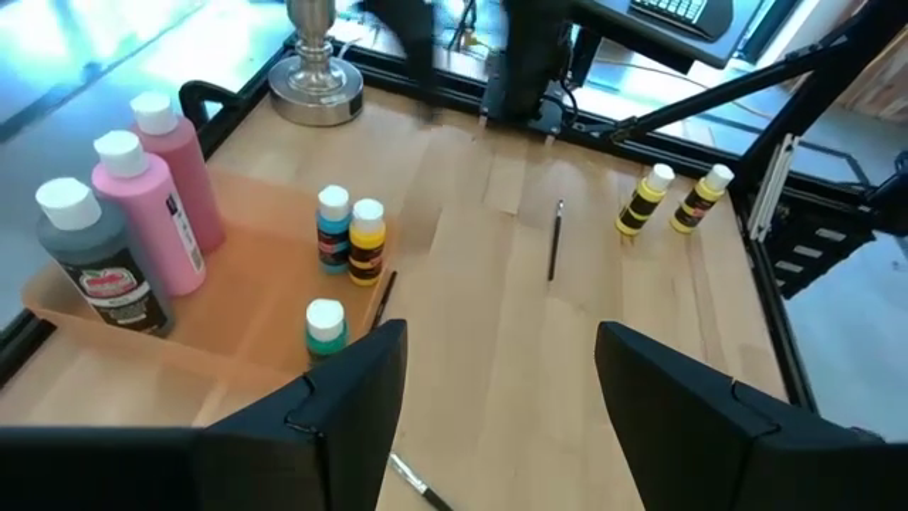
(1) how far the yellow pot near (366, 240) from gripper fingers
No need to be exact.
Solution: 33cm.
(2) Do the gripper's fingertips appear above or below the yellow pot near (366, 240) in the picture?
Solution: Below.
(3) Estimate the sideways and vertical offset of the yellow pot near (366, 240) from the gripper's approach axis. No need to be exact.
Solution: Left 10cm, then down 7cm.
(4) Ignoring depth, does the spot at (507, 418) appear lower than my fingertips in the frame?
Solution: Yes.
